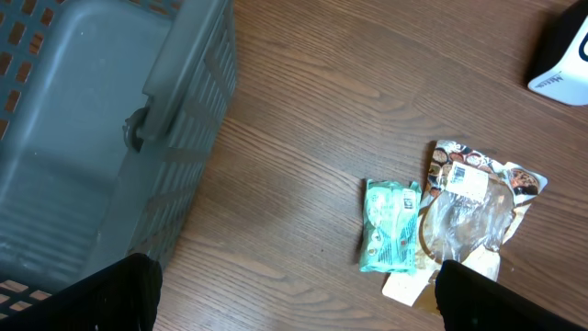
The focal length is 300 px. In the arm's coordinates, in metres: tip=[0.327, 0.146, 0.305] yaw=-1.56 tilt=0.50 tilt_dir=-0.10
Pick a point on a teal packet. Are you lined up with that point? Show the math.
Teal packet: at (390, 203)
Spot straight below the gripper: (280, 200)
Error right in the image ~ 0.143 m
Error up in the image ~ -0.003 m
Image right, in the arm's axes = (cos(yaw), sin(yaw)) = (cos(-1.56), sin(-1.56)) = (0.011, -1.000)
Image up, in the arm's axes = (-sin(yaw), cos(yaw)) = (1.000, 0.011)
Move = error right * image right + error up * image up = 0.143 * (0.011, -1.000) + (-0.003) * (1.000, 0.011) = (-0.001, -0.143) m
Target = tip + move = (0.327, 0.146) + (-0.001, -0.143) = (0.326, 0.003) m
Distance to move = sqrt((-0.001)**2 + (-0.143)**2) = 0.143 m
Lined up (within 0.02 m)? 0.143 >= 0.02, so no
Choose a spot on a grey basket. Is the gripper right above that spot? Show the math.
Grey basket: at (105, 58)
Spot straight below the gripper: (280, 200)
Error right in the image ~ -0.227 m
Error up in the image ~ 0.182 m
Image right, in the arm's axes = (cos(yaw), sin(yaw)) = (cos(-1.56), sin(-1.56)) = (0.011, -1.000)
Image up, in the arm's axes = (-sin(yaw), cos(yaw)) = (1.000, 0.011)
Move = error right * image right + error up * image up = -0.227 * (0.011, -1.000) + 0.182 * (1.000, 0.011) = (0.180, 0.229) m
Target = tip + move = (0.327, 0.146) + (0.180, 0.229) = (0.507, 0.375) m
Distance to move = sqrt(0.180**2 + 0.229**2) = 0.291 m
Lined up (within 0.02 m)? 0.291 >= 0.02, so no
